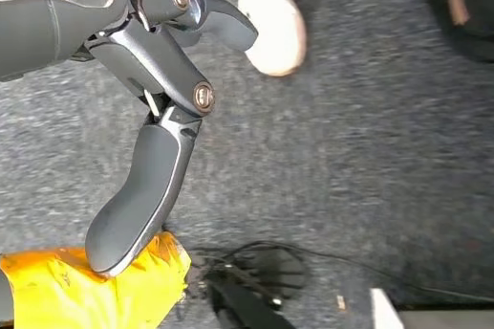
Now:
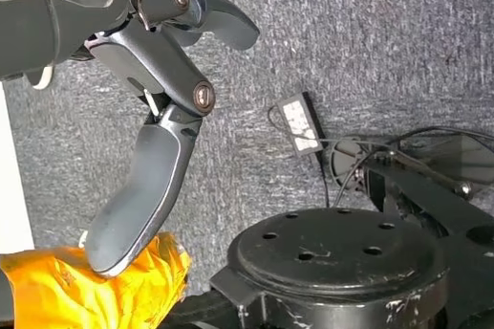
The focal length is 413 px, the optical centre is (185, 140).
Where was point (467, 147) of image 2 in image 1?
[283, 258]
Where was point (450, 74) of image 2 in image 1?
[268, 198]
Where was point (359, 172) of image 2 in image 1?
[203, 284]
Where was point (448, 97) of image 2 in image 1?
[268, 217]
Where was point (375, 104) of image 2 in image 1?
[214, 222]
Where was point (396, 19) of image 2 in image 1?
[227, 153]
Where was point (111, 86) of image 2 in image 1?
out of view
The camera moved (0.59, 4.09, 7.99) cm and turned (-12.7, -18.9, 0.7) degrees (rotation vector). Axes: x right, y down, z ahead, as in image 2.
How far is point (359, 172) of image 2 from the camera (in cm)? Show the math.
Match in image 1: (203, 284)
Lens distortion: small
With the camera's turn undone = (203, 284) rotated by (12.7, 18.9, -0.7) degrees = (344, 192)
Parallax in y = 192 - 172 = 20 px
Pixels from centre = 192 - 140 = 52 px
Depth = (focal length * move down - pixels from centre * move ahead) / parallax = (413 * 4.09 - 52 * 7.99) / 20 = (1689.17 - 415.48) / 20 = 1273.69 / 20 = 63.7 cm
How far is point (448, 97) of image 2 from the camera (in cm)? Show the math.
Match in image 1: (268, 217)
Lens distortion: small
With the camera's turn undone = (268, 217) rotated by (12.7, 18.9, -0.7) degrees = (424, 126)
Parallax in y = 126 - 97 = 29 px
Pixels from centre = 126 - 140 = -14 px
Depth = (focal length * move down - pixels from centre * move ahead) / parallax = (413 * 4.09 - (-14) * 7.99) / 29 = (1689.17 - (-111.86)) / 29 = 1801.03 / 29 = 62.1 cm
